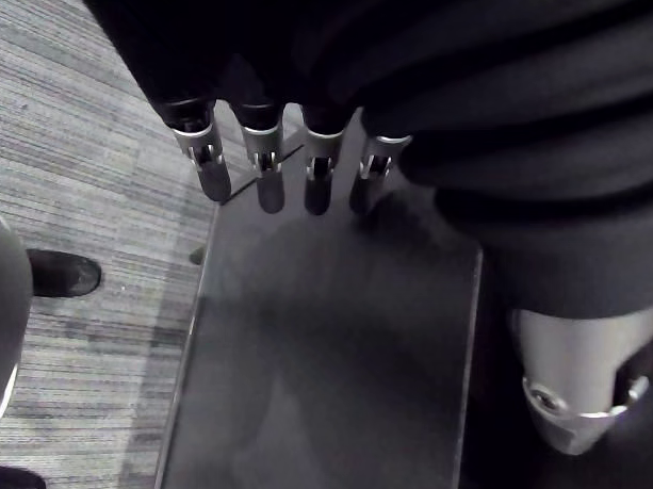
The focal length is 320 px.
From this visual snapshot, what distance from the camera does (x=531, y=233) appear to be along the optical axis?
5.8 cm

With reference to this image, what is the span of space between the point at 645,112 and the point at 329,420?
0.163m

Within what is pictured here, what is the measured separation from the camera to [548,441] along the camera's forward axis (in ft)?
0.284

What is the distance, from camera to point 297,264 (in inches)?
7.78

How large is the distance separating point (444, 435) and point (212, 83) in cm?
12.2

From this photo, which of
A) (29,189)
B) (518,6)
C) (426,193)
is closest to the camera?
(518,6)

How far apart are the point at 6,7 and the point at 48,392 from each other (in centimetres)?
58.9

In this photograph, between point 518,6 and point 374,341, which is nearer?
point 518,6

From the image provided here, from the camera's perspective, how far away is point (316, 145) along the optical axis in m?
0.119

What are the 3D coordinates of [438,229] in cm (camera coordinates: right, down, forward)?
(4.3, -0.6, 12.2)

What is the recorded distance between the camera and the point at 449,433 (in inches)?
4.05

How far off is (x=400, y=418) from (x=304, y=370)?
6.8cm

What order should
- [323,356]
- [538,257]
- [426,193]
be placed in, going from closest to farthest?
[538,257]
[426,193]
[323,356]

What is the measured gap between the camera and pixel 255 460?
0.196 m

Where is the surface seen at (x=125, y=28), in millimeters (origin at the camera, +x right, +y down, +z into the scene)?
(-39, -42, 63)

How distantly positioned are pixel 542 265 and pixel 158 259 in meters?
0.622

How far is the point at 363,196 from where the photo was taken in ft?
0.492

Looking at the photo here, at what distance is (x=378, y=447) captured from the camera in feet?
0.408

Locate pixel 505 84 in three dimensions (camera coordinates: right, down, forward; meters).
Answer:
(0.026, -0.023, 0.046)

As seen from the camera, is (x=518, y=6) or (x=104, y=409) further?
(x=104, y=409)

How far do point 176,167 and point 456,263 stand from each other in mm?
602

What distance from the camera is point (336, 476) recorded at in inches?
5.47
